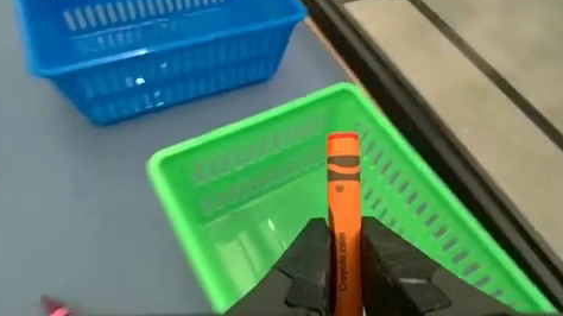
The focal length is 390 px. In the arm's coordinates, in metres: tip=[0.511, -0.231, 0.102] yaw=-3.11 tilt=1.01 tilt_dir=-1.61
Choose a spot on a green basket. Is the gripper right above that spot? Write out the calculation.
Green basket: pixel (282, 202)
Spot straight below the gripper: (341, 242)
Error right in the image ≈ -0.013 m
Error up in the image ≈ 0.073 m
Image right, in the arm's axes = (cos(yaw), sin(yaw)) = (cos(-3.11), sin(-3.11)) = (-1.000, -0.032)
Image up, in the arm's axes = (-sin(yaw), cos(yaw)) = (0.032, -1.000)
Move = error right * image right + error up * image up = -0.013 * (-1.000, -0.032) + 0.073 * (0.032, -1.000) = (0.015, -0.073) m
New position = tip + move = (0.511, -0.231) + (0.015, -0.073) = (0.526, -0.304) m
Distance to move = sqrt(0.015^2 + (-0.073)^2) = 0.075 m
Lined up (within 0.02 m)? 0.075 >= 0.02, so no
